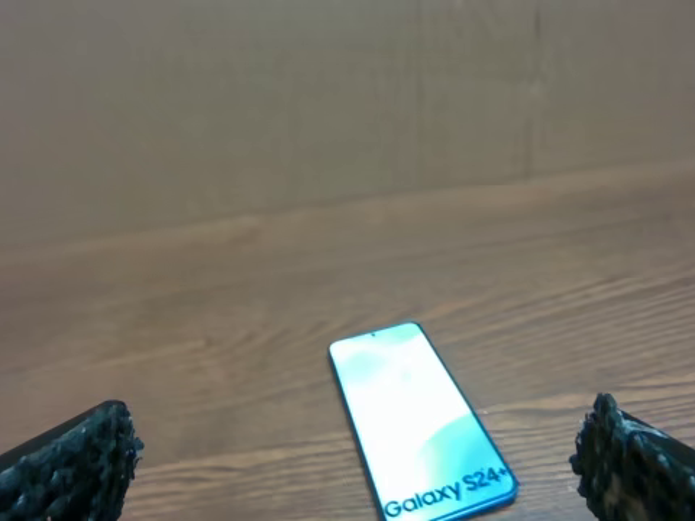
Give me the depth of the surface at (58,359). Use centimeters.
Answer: 40.0 cm
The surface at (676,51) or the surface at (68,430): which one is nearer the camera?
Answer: the surface at (68,430)
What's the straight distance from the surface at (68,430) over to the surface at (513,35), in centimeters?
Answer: 59.4 cm
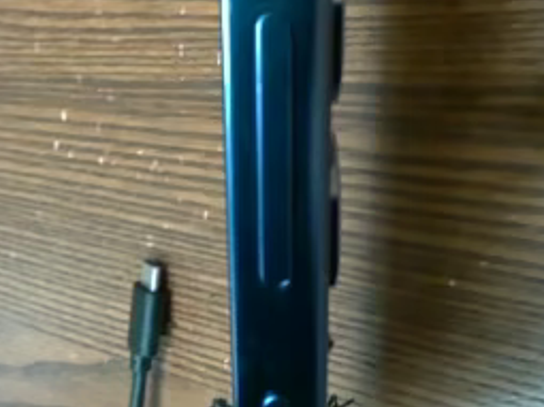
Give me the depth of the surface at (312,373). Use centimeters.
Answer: 6.1 cm
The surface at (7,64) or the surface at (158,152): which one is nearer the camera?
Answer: the surface at (158,152)
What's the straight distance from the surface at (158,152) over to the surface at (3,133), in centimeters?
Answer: 7.0 cm
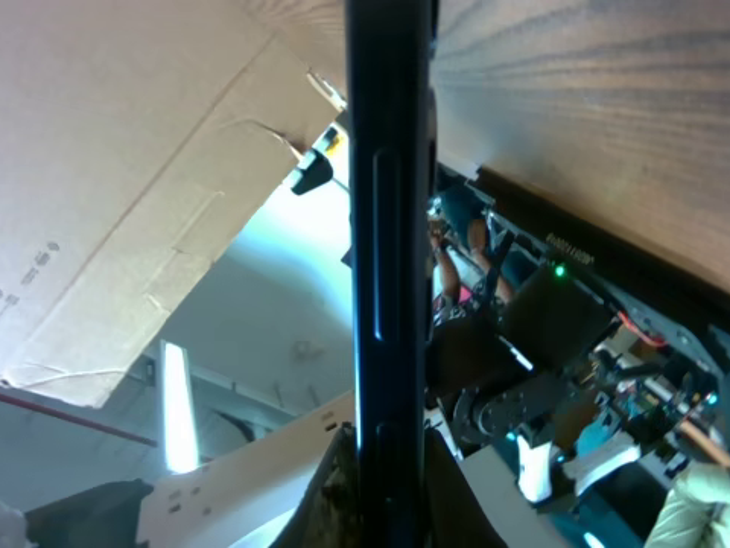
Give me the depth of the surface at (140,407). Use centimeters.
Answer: 438.9 cm
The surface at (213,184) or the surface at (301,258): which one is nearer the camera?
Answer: the surface at (213,184)
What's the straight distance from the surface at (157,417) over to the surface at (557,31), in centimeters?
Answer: 479.1 cm
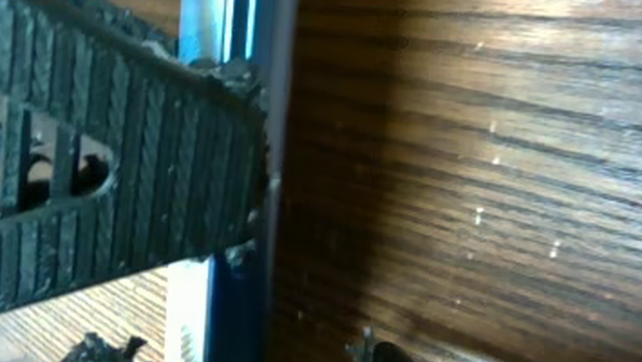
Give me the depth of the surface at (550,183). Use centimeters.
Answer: 9.8 cm
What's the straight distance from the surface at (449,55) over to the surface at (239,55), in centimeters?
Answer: 5.1 cm
